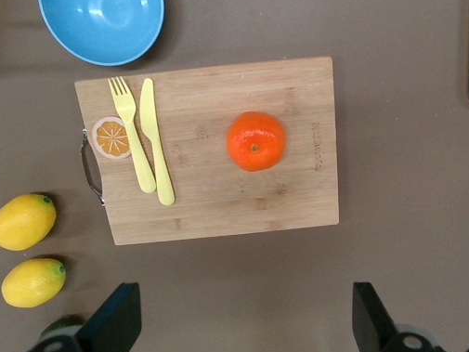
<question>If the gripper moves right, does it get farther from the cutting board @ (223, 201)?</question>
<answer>yes</answer>
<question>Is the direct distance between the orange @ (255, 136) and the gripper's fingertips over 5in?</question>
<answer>yes</answer>
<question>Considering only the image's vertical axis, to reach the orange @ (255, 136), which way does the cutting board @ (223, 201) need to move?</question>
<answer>up</answer>
